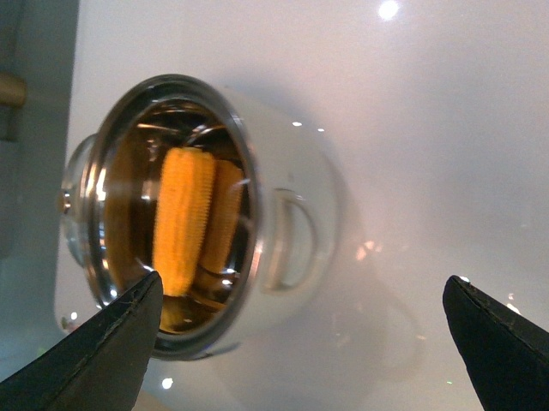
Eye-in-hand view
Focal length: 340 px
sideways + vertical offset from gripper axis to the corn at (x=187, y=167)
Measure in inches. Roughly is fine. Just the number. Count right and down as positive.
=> (-3, 2)
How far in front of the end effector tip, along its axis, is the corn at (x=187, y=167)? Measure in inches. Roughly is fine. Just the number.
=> 8
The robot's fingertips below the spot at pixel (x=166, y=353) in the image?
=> no
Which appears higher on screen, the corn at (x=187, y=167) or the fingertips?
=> the corn at (x=187, y=167)
